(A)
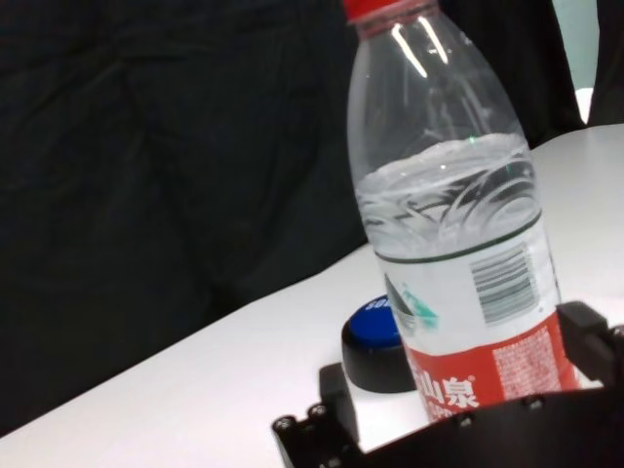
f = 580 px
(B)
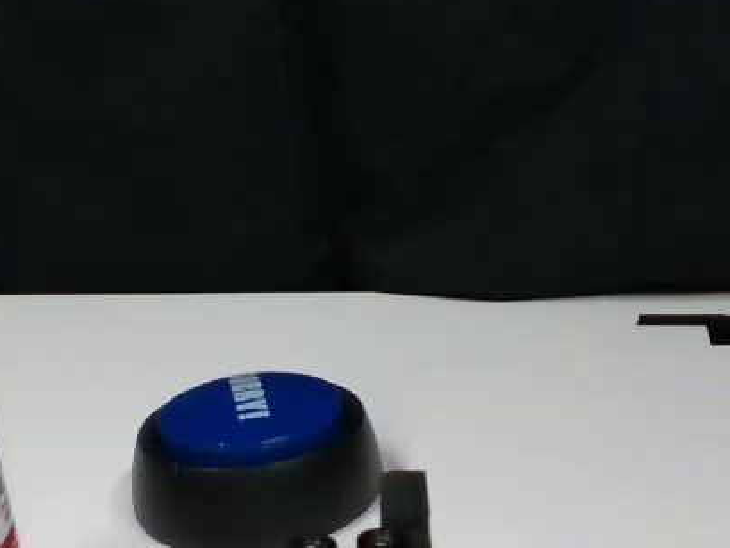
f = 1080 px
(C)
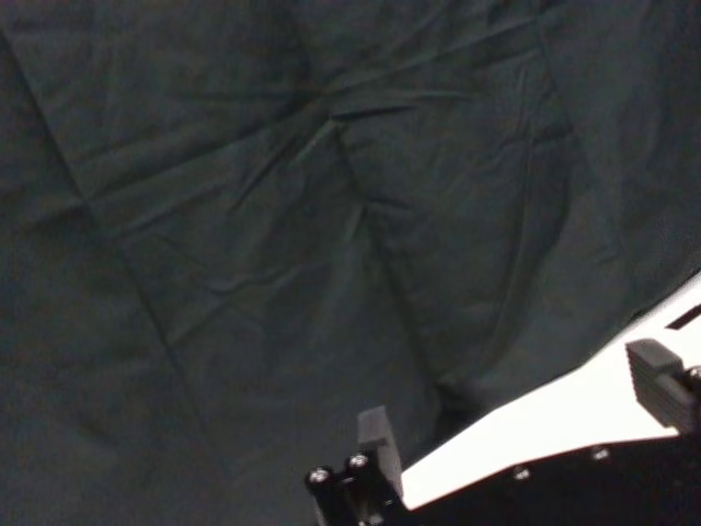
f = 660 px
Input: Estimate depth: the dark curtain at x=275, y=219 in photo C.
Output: Roughly 16.6 inches.
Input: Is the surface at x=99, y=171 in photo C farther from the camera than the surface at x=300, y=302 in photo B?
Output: No.
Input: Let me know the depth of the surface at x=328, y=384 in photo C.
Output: Roughly 17.8 inches.
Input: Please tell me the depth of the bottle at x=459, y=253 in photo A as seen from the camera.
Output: Roughly 7.8 inches.
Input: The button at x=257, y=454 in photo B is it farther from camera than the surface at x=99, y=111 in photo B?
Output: No.
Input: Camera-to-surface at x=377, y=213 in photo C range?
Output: Roughly 18.6 inches.
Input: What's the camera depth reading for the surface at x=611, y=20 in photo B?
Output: Roughly 20.3 inches.
